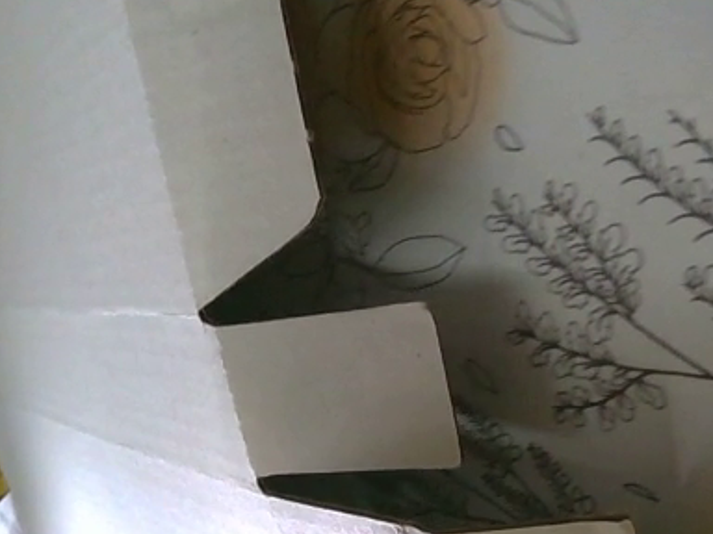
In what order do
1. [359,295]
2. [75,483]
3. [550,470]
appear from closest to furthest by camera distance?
[550,470], [359,295], [75,483]

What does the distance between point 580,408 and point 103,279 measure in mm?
89

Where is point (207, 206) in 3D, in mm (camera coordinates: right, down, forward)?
(-21, -8, 107)

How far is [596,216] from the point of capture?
0.291 feet

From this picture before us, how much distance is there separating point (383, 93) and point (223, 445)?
0.201 ft

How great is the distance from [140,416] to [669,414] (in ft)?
0.323

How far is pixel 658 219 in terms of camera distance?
83 millimetres

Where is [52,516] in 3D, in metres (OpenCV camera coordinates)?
(-0.090, 0.074, 0.220)

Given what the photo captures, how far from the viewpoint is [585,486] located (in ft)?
0.328

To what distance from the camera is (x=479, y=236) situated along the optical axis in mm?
104

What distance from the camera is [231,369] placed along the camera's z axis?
11.1cm

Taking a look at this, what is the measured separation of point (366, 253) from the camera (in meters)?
0.125

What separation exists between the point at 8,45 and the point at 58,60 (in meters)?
0.023

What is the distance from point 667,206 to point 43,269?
132 mm

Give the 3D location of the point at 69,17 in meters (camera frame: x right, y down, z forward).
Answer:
(-0.045, -0.039, 0.123)

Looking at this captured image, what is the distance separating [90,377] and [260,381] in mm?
67

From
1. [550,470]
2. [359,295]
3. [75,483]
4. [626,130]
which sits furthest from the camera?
[75,483]

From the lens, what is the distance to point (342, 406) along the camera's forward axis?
10.0 centimetres

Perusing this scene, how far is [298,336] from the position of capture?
10.2 centimetres

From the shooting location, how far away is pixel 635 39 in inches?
3.15

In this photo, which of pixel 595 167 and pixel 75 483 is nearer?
pixel 595 167

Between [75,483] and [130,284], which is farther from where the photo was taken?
[75,483]
